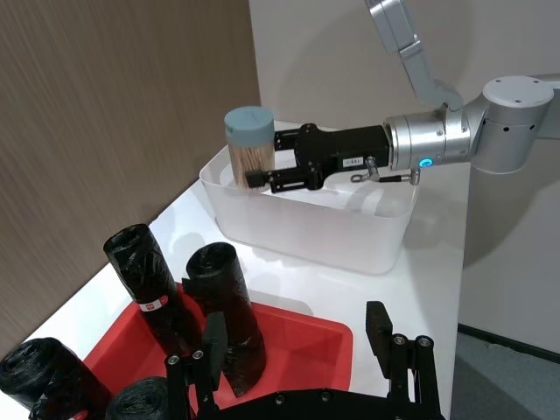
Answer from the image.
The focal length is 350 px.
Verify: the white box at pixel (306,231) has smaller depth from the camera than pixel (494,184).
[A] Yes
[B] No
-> A
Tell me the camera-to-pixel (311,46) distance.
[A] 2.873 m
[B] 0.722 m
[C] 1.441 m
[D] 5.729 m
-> B
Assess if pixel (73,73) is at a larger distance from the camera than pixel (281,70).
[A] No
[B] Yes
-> A
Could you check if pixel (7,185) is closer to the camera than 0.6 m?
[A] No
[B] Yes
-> B
